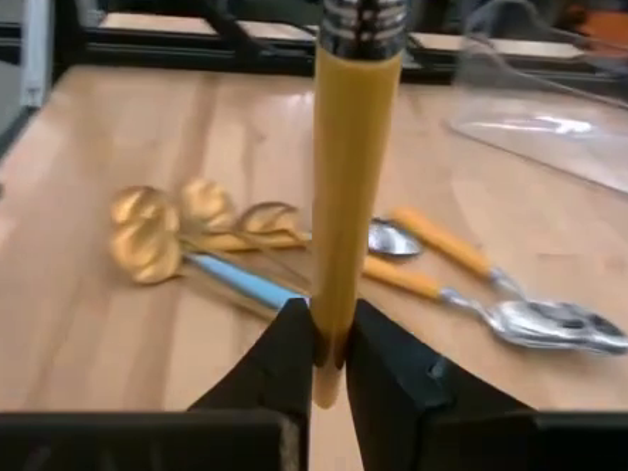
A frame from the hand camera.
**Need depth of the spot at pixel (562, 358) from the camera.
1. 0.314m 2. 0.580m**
1. 0.314m

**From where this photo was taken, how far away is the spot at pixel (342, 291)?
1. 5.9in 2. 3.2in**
2. 3.2in

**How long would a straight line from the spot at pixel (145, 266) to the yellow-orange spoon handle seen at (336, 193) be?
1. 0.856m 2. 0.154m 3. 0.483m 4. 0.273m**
4. 0.273m

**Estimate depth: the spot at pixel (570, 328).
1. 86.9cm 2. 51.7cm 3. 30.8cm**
3. 30.8cm

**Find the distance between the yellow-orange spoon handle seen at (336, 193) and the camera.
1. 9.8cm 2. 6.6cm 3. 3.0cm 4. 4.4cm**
2. 6.6cm

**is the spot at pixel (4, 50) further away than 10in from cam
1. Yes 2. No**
1. Yes

